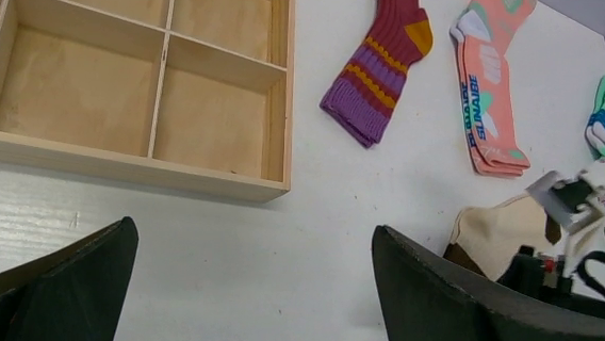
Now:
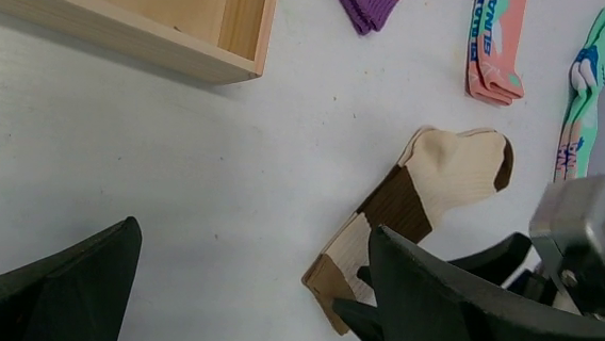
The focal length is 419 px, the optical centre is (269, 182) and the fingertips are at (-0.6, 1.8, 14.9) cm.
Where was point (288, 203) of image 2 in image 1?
[332, 280]
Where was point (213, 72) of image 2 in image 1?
[259, 195]
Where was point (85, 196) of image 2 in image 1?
[187, 288]
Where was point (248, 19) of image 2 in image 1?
[276, 157]
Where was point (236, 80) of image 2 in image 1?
[275, 196]
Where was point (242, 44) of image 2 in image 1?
[275, 172]
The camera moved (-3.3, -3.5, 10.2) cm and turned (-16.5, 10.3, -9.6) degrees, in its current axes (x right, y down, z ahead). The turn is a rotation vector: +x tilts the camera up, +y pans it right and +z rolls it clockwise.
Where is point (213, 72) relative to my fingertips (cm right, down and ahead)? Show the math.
In image 1: (259, 195)
Lens distortion: small
With the camera's turn undone = (259, 195) rotated by (16.5, -10.3, 9.6) degrees = (189, 62)
Shift in x = 189 - 213 = -24 px
Pixels from centre = 189 - 269 = -80 px
Depth = (focal length × move right - pixels from centre × move ahead) / shift = (419 × (-3.3) - (-80) × 10.2) / (-24) = (-1382.7 - (-816)) / (-24) = -566.7 / (-24) = 23.6 cm
Right of the camera = (x - centre x) × depth / focal length = (213 - 269) × 23.6 / 419 = -3.2 cm
Down from the camera = (y - centre y) × depth / focal length = (72 - 182) × 23.6 / 419 = -6.2 cm
From the fingertips = (right, down, depth) - fingertips = (-3.2, -6.2, 23.6) - (-0.6, 1.8, 14.9) = (-2.6, -8.0, 8.7) cm
Would closing now pinch that exact spot? no
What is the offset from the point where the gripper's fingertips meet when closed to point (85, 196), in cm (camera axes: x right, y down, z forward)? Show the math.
In image 1: (187, 288)
Lens distortion: small
With the camera's turn undone = (187, 288) rotated by (16.5, -10.3, 9.6) degrees = (101, 146)
Shift in y = 146 - 196 = -50 px
Pixels from centre = 146 - 182 = -36 px
Depth = (focal length × move down - pixels from centre × move ahead) / shift = (419 × (-3.5) - (-36) × 10.2) / (-50) = (-1466.5 - (-367.2)) / (-50) = -1099.3 / (-50) = 22.0 cm
Right of the camera = (x - centre x) × depth / focal length = (85 - 269) × 22.0 / 419 = -9.7 cm
Down from the camera = (y - centre y) × depth / focal length = (196 - 182) × 22.0 / 419 = 0.7 cm
From the fingertips = (right, down, depth) - fingertips = (-9.7, 0.7, 22.0) - (-0.6, 1.8, 14.9) = (-9.1, -1.1, 7.1) cm
Would closing now pinch that exact spot? no
